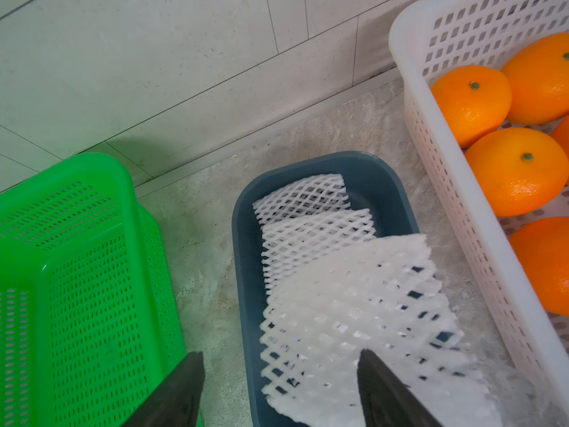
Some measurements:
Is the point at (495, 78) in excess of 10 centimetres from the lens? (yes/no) yes
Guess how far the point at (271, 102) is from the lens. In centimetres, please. about 33.1 centimetres
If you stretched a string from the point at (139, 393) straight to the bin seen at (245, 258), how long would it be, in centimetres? about 19.9 centimetres
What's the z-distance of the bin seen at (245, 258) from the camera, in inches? about 9.1 inches
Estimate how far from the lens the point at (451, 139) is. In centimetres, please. about 17.6 centimetres
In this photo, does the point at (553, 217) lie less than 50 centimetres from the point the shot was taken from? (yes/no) yes
